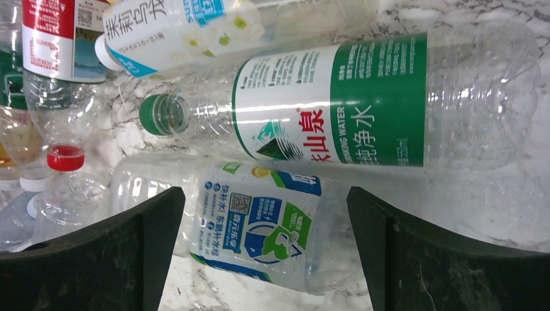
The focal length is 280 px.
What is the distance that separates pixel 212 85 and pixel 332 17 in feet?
0.253

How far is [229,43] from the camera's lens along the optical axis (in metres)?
0.158

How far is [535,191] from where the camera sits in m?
0.146

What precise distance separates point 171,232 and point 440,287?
111mm

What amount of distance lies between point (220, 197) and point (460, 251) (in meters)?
0.124

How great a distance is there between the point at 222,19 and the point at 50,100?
203 mm

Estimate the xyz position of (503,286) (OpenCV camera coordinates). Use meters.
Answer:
(0.042, 0.024, 0.052)

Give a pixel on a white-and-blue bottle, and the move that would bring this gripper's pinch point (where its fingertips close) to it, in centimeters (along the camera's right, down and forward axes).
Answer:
(181, 26), offset (-4.7, -9.3, 0.9)

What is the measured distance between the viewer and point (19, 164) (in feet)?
1.060

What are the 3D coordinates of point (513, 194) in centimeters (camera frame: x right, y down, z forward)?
(12.8, 2.0, 15.1)

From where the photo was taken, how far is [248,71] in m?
0.145

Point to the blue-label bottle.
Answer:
(259,227)

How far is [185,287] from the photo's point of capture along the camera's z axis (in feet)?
0.969

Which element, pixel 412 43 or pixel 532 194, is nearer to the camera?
pixel 412 43

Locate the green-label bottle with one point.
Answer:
(351, 104)

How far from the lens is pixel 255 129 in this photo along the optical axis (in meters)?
0.146

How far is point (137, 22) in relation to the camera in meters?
0.171

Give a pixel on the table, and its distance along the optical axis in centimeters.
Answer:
[493,214], 15.7 centimeters

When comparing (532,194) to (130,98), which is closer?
(532,194)

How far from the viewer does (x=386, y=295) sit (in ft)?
0.324

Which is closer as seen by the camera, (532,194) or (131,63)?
(532,194)
